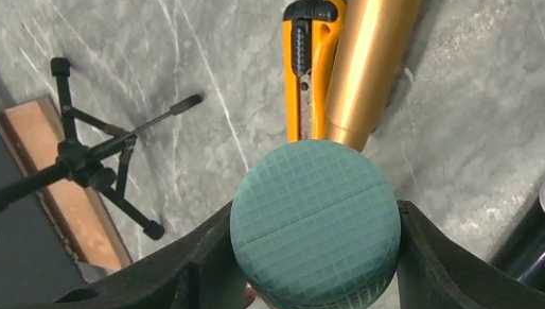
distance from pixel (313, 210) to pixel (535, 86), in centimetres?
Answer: about 14.4 cm
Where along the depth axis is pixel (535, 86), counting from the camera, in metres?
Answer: about 0.192 m
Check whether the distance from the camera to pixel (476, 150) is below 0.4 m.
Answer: yes
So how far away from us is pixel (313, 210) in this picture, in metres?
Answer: about 0.109 m
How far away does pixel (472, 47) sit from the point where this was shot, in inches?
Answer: about 8.1 in
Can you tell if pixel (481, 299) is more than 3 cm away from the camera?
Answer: yes
